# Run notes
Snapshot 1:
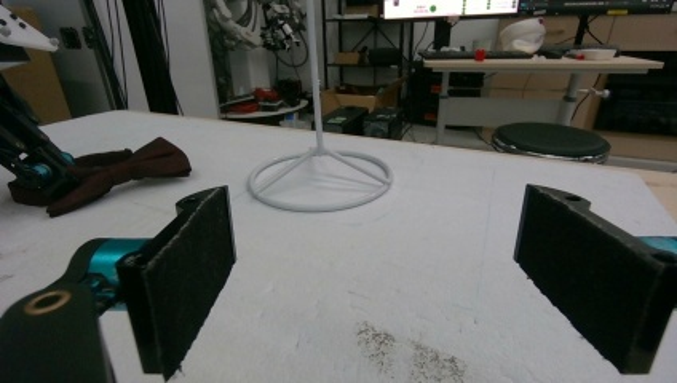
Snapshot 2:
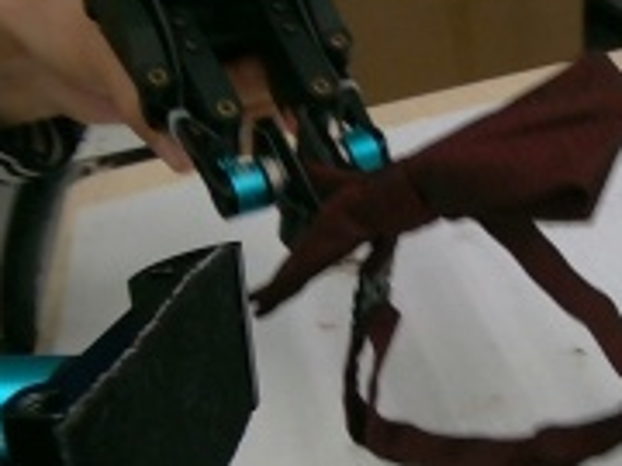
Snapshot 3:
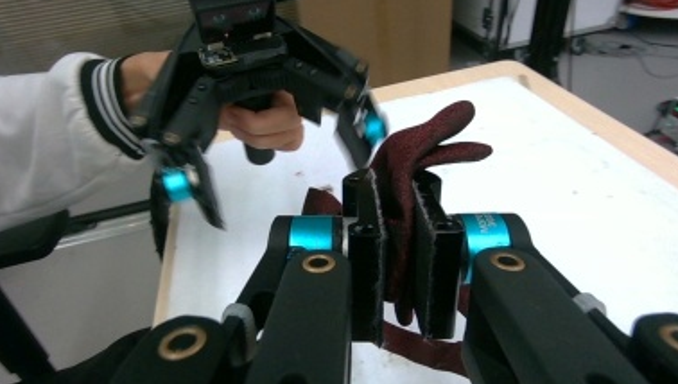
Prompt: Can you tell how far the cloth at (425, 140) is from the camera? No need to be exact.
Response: 10 cm

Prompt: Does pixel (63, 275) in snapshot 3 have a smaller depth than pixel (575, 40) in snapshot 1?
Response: Yep

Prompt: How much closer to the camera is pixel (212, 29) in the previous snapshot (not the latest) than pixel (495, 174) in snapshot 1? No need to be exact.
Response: 7 cm

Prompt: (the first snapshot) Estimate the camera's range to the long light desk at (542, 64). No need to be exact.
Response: 124 cm

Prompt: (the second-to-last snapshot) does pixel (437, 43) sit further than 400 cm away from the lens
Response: Nope

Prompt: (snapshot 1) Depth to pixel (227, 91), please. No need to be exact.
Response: 309 cm

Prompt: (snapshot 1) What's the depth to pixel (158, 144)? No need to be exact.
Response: 36 cm

